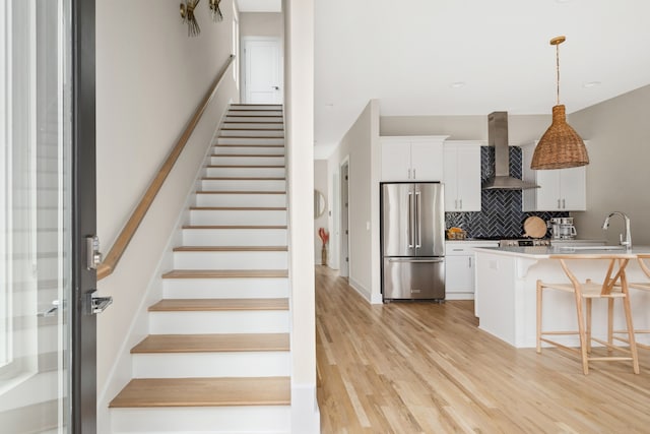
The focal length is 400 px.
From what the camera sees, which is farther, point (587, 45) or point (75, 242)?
point (587, 45)

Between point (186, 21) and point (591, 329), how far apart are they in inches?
182

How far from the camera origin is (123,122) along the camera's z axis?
218 centimetres

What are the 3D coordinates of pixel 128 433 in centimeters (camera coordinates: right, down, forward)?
(-96, 105, 195)

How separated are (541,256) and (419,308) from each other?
2.29 metres

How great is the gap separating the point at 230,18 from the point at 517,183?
17.0 feet

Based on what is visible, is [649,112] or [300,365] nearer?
[300,365]

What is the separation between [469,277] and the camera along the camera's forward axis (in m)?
5.83

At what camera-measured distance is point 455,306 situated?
17.8ft

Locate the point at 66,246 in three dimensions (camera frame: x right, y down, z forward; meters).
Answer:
(-0.68, 0.08, 1.05)

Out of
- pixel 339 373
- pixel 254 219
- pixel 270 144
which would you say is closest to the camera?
pixel 339 373

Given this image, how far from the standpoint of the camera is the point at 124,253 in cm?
215

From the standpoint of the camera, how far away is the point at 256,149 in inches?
181

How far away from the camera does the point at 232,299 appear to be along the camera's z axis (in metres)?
2.70

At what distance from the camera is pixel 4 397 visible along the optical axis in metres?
0.85

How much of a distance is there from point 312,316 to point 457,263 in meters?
4.25

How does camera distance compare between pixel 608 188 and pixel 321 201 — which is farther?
pixel 321 201

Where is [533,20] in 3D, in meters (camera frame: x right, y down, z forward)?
(1.74, -1.64, 3.34)

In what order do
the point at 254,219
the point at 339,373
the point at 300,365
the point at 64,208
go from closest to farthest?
1. the point at 64,208
2. the point at 300,365
3. the point at 339,373
4. the point at 254,219

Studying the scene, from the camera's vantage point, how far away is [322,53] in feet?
13.2

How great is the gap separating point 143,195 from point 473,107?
5.05 meters

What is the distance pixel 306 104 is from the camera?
2.04 meters

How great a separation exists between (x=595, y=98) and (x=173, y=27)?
17.9 ft
